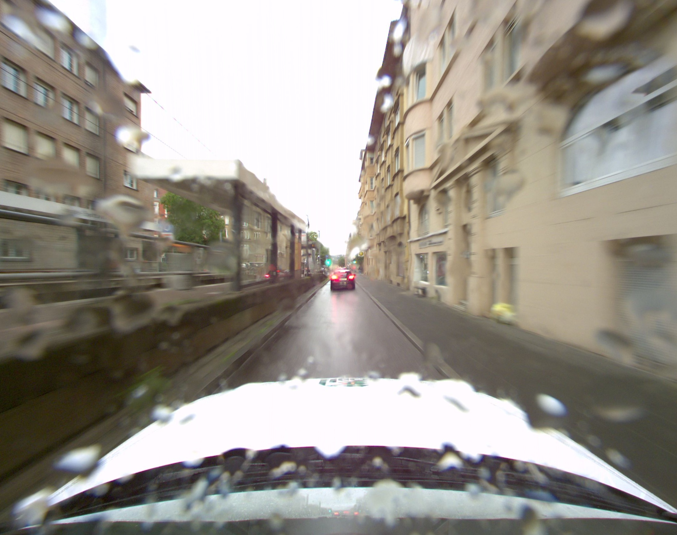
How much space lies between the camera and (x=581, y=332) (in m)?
5.21

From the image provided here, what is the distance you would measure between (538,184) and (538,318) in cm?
283

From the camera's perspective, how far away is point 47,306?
4.17 m

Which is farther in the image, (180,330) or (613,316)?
(613,316)

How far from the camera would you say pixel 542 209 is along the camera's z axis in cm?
617

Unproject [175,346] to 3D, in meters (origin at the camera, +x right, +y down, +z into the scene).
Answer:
(-2.12, 1.01, 3.83)

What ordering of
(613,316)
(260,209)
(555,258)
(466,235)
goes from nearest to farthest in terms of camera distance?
(613,316), (555,258), (260,209), (466,235)

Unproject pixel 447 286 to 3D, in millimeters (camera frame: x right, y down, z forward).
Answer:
(4152, 711, 11248)

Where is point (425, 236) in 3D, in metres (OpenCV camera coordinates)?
(4.32, -1.53, 14.69)

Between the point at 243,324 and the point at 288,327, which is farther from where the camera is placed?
the point at 288,327

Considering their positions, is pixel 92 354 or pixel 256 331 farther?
pixel 256 331

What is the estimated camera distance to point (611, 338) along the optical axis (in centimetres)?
478

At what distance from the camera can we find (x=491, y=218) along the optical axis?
8.34 metres

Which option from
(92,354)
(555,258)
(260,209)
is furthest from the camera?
(260,209)

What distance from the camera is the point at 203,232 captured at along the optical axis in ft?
152

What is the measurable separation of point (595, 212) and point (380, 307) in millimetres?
7080

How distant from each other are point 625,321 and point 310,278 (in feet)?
50.5

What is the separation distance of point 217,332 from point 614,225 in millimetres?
6621

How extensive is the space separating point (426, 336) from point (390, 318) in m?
2.49

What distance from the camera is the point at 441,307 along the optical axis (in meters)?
10.7

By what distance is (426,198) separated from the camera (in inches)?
581

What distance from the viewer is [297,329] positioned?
7390 millimetres

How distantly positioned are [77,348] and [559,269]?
7.20 metres
